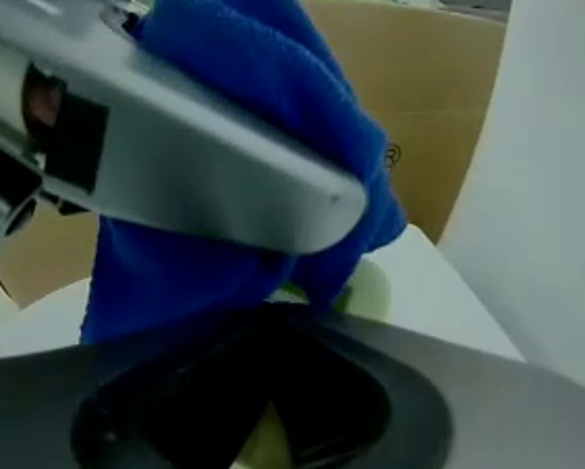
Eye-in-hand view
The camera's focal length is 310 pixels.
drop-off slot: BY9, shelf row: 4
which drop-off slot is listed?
the drop-off slot is BY9.
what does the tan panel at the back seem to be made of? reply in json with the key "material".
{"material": "cardboard"}
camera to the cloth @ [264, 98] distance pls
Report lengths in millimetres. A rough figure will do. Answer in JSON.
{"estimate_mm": 82}
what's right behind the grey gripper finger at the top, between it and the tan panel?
a blue cloth
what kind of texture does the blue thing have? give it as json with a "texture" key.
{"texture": "soft and fuzzy"}
